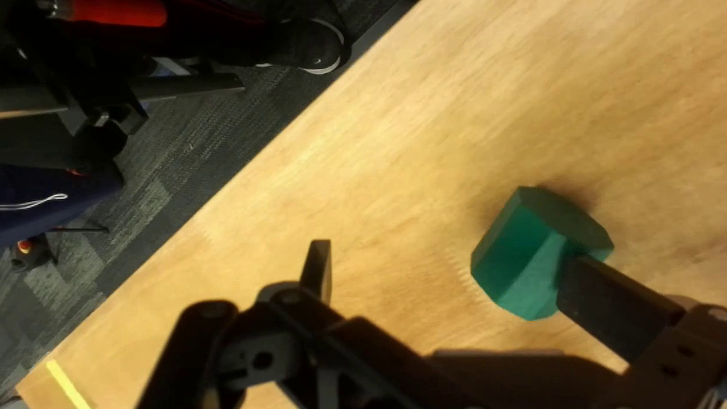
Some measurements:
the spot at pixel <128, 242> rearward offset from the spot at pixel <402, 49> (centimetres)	140.1
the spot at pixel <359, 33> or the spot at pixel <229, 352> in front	spot at pixel <229, 352>
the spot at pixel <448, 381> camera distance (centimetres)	7.6
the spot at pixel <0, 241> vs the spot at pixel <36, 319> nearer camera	spot at pixel <0, 241>
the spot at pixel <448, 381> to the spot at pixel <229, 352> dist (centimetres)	5.1
